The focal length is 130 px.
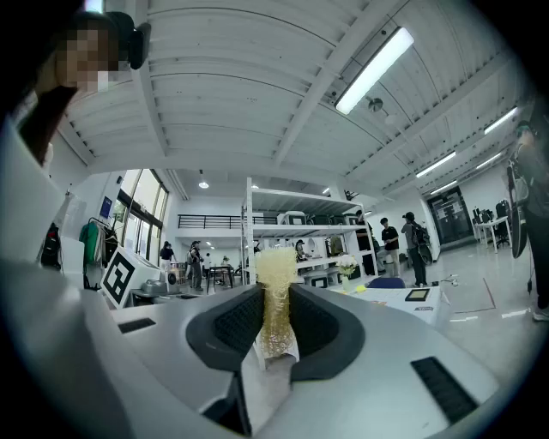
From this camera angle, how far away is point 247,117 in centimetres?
150.5

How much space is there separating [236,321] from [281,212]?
2103 millimetres

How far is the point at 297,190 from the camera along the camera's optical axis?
4141 millimetres

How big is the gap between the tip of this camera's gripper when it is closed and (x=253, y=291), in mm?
18

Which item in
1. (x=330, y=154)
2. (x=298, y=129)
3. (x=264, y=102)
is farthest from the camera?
(x=330, y=154)

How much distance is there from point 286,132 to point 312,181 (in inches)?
49.99

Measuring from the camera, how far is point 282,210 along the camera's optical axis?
208.9cm

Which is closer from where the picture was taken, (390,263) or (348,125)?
(348,125)

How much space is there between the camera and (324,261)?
139.8 cm

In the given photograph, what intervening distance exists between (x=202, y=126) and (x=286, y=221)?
72.19 inches

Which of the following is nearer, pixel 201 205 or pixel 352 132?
pixel 352 132

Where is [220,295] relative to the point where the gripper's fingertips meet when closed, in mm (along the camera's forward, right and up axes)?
(-31, -31, 3)

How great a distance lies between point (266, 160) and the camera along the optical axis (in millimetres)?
2308

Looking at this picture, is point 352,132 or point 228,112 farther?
point 352,132

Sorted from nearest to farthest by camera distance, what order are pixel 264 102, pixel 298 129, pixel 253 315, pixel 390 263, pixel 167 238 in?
pixel 253 315 → pixel 264 102 → pixel 298 129 → pixel 390 263 → pixel 167 238

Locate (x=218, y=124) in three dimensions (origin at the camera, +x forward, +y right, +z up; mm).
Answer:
(1522, -841, 1392)

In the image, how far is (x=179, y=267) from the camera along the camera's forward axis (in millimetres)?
3681

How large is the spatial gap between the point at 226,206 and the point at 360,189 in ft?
16.522

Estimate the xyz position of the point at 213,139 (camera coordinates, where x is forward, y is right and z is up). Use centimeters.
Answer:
(174.3, -101.2, 130.6)

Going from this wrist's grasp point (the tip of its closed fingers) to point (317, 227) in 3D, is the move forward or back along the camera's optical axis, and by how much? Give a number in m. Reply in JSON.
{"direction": "forward", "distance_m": 1.441}

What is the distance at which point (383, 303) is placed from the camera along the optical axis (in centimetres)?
51.9

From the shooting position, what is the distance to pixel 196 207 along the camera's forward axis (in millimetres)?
5112

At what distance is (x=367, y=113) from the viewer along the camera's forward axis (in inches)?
55.93

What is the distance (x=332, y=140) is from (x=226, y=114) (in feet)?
5.946

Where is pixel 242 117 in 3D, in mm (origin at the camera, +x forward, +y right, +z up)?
(1493, -478, 1441)

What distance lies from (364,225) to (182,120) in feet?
10.846

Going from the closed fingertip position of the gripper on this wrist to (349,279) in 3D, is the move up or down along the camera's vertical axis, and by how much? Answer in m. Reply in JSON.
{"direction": "down", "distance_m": 0.874}
